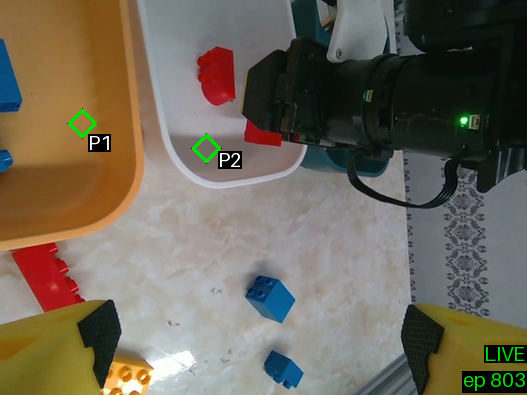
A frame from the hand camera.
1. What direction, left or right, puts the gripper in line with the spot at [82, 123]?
Left.
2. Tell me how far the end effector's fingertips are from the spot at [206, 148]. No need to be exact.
Approximately 26 centimetres.
